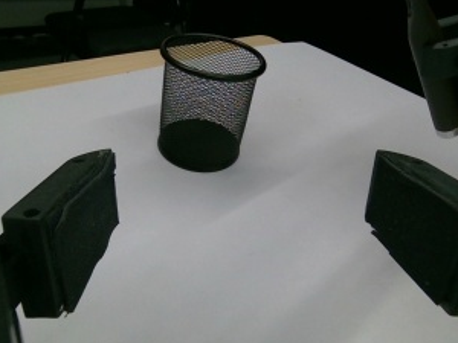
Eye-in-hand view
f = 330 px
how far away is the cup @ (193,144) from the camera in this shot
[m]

0.293 m

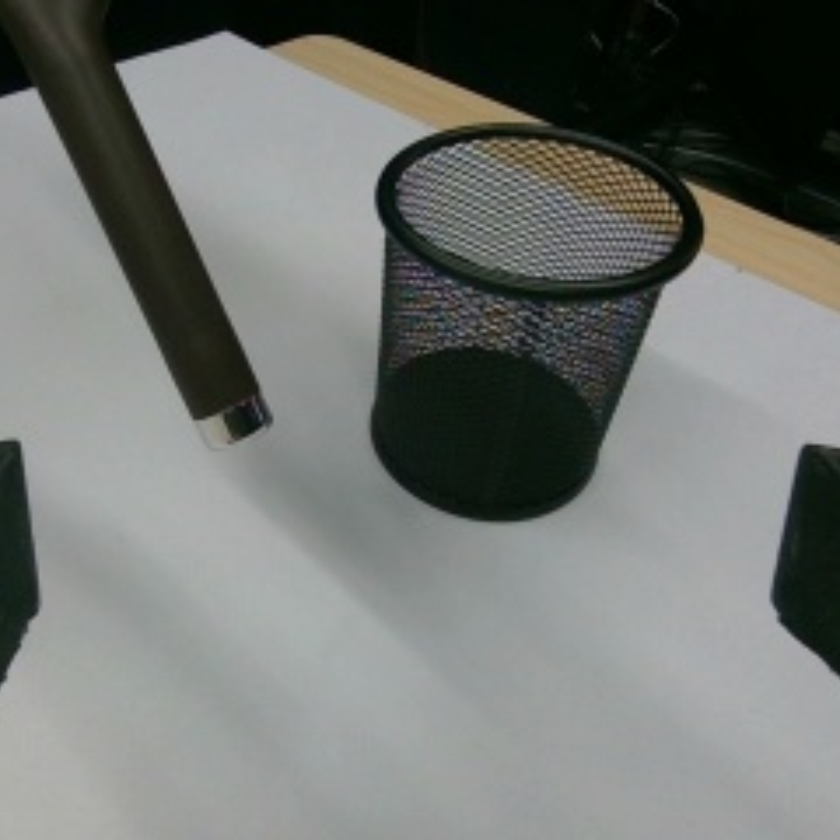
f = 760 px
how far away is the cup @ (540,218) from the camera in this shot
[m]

0.253 m

